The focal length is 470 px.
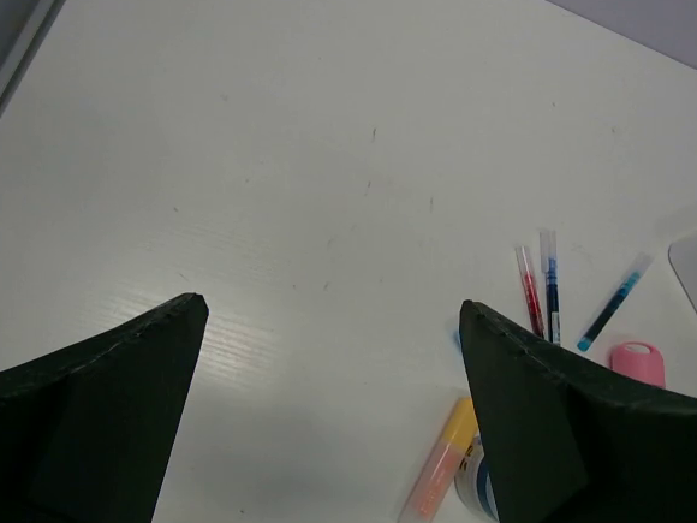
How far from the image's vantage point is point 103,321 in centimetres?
35.5

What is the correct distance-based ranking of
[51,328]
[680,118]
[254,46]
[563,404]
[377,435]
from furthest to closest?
1. [680,118]
2. [254,46]
3. [377,435]
4. [51,328]
5. [563,404]

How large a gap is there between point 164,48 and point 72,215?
17.3cm

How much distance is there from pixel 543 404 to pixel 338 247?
33.8 centimetres

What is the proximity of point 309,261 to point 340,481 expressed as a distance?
179 millimetres

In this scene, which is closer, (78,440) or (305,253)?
(78,440)

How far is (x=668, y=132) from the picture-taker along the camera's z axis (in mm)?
564

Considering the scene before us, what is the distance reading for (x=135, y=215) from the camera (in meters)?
0.379

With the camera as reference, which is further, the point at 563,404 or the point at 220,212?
the point at 220,212

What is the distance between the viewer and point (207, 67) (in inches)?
16.85

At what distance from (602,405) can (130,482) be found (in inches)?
3.76

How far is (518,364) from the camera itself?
98 mm

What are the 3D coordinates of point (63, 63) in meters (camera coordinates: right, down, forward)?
(-0.242, -0.168, 0.394)

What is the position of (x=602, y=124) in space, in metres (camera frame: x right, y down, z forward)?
(0.293, -0.158, 0.539)

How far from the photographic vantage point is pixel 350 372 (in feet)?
1.294

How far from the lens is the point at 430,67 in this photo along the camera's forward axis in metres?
0.494

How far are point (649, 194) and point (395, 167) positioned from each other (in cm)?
30.7

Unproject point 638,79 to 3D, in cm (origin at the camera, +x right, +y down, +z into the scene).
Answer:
(35.8, -22.4, 57.4)

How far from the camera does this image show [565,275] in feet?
1.554

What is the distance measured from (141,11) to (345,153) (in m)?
0.227

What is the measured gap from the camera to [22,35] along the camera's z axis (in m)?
0.401

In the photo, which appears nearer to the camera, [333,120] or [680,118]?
[333,120]

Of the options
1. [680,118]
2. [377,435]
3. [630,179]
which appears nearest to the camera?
[377,435]
